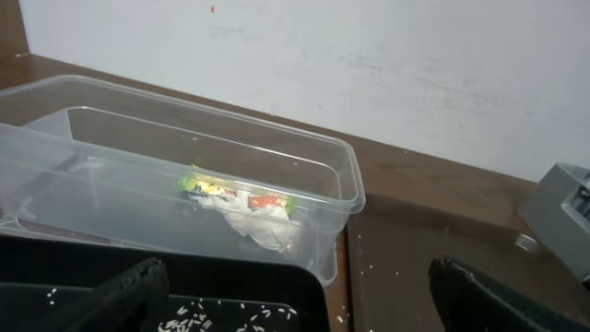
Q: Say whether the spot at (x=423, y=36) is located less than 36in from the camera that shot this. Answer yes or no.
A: Yes.
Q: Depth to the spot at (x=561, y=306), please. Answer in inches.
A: 13.5in.
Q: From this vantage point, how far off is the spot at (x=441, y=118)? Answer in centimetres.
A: 57.9cm.
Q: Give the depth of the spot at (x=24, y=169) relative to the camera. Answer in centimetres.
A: 23.4cm.
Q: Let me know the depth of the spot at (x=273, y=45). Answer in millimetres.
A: 528mm.
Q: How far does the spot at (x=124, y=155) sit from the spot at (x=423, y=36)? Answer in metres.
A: 0.496m.
